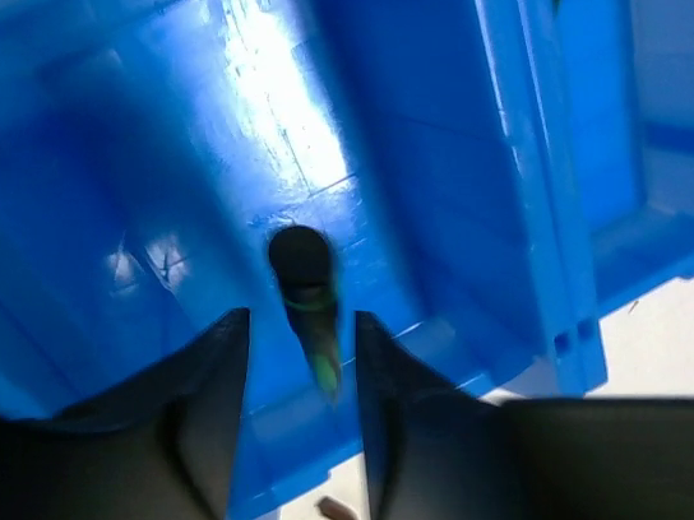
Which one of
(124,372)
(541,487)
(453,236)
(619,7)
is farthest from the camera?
(619,7)

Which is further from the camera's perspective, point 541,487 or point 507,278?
point 507,278

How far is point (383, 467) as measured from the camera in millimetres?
73

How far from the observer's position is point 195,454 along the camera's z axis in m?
0.085

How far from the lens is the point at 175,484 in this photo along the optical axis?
0.073m

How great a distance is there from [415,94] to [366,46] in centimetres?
3.8

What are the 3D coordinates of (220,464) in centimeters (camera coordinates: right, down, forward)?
(-2.7, 4.3, 10.4)

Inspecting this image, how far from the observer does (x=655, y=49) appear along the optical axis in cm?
26.1

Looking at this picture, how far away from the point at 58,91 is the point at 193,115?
54 millimetres

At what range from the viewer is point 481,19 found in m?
0.135

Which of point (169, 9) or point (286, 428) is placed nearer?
point (169, 9)

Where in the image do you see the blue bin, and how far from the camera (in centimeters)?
[519,184], 15.8 centimeters

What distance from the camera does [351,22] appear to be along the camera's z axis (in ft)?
0.692

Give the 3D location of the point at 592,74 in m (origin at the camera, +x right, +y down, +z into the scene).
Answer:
(0.132, -0.100, 0.276)

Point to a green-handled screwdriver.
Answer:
(305, 289)

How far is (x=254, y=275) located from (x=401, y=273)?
8.3 centimetres

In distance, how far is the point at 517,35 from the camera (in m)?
0.140

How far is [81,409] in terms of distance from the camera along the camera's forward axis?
74 mm

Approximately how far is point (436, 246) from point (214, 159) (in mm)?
113
